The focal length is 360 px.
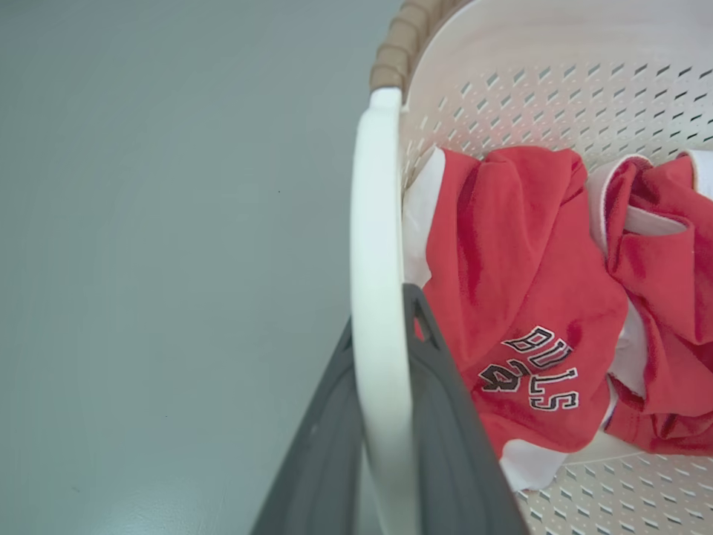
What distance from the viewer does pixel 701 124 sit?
189 mm

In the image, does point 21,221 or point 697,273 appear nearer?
point 697,273

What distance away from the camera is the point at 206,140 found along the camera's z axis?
0.251m

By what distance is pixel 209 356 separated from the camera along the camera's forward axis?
9.03 inches

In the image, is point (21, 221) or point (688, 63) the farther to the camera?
point (21, 221)

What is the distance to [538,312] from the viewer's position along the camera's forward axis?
0.493ft

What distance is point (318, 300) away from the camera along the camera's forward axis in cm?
23.8

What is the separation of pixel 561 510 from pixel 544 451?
0.105 feet

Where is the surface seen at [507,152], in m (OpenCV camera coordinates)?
(0.078, -0.059, 0.181)

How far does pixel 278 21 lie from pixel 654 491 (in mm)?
377

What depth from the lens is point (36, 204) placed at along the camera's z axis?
0.788ft

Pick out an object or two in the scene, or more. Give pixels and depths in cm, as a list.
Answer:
- laundry basket (616, 82): 17.0 cm

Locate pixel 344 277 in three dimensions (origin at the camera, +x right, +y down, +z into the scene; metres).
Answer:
(-0.008, 0.007, 0.241)

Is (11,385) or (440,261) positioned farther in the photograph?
(11,385)

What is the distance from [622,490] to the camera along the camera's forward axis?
169 millimetres

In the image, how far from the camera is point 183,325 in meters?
0.232

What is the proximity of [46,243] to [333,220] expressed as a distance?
0.594ft

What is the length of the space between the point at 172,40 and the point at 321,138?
0.125 m
